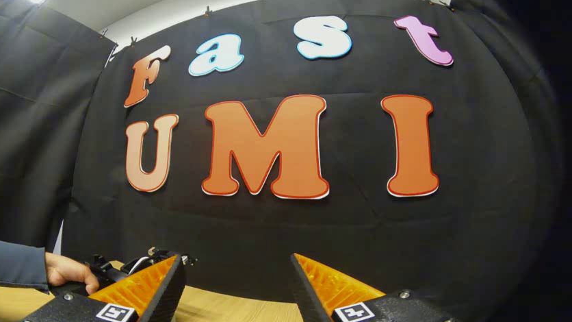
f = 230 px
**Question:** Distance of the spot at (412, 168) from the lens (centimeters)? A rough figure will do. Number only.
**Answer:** 46

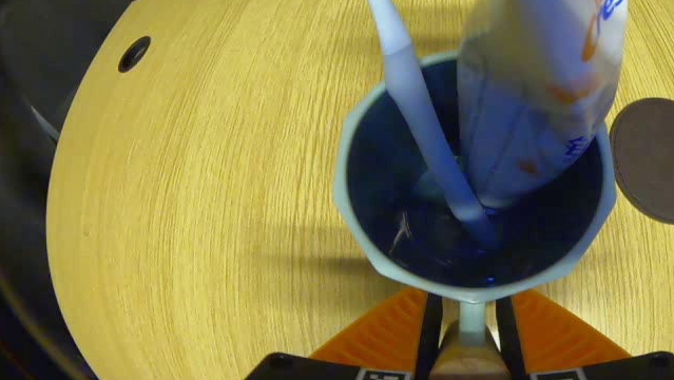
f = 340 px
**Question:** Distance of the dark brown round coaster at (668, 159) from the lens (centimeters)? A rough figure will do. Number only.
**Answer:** 14

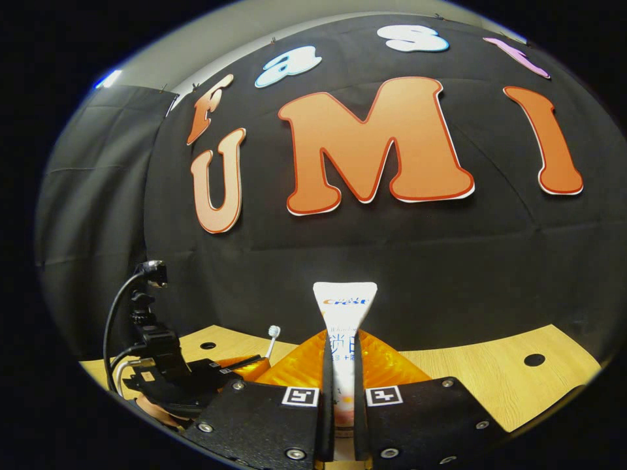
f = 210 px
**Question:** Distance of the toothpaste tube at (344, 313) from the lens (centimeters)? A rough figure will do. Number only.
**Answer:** 15

